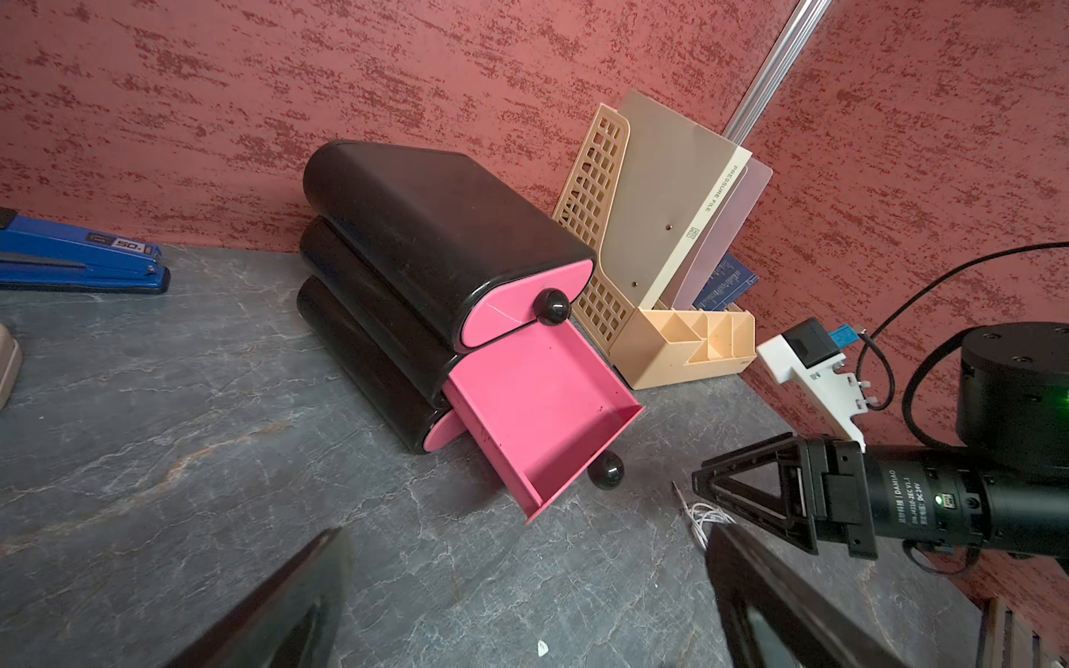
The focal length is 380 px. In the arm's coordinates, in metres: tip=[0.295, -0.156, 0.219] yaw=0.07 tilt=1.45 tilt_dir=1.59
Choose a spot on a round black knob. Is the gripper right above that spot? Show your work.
Round black knob: pixel (551, 302)
Going straight down, the gripper lands: below the image
Gap right in the image ≈ 0.037 m
Gap up in the image ≈ 0.214 m
Image right, in the arm's axes = (cos(yaw), sin(yaw)) = (cos(0.07), sin(0.07)) = (0.998, 0.070)
Image up, in the arm's axes = (-sin(yaw), cos(yaw)) = (-0.070, 0.998)
Move = gap right × image right + gap up × image up = 0.037 × (0.998, 0.070) + 0.214 × (-0.070, 0.998) = (0.022, 0.216) m
Goal = tip + move = (0.295, -0.156) + (0.022, 0.216) = (0.317, 0.060) m
Distance to move = √(0.022² + 0.216²) = 0.217 m
Lined up (within 0.02 m)? 0.217 ≥ 0.02, so no
